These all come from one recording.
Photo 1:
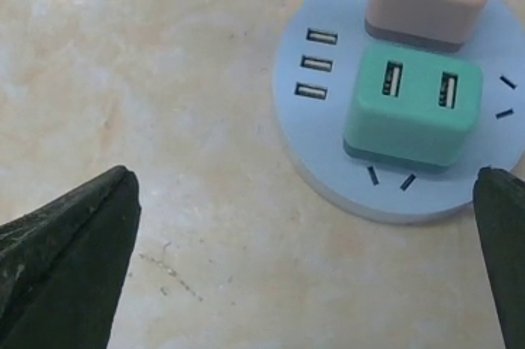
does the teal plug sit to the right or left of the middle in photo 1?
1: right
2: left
1: right
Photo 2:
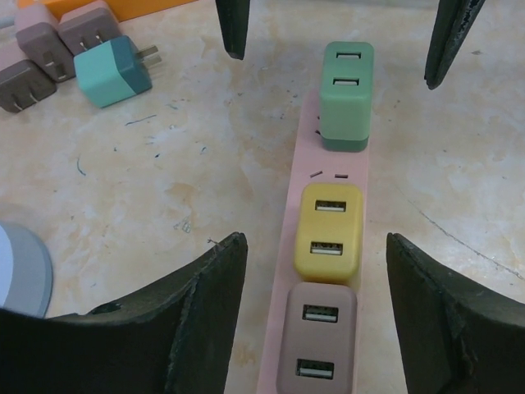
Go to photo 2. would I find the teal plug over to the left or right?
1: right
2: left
2: left
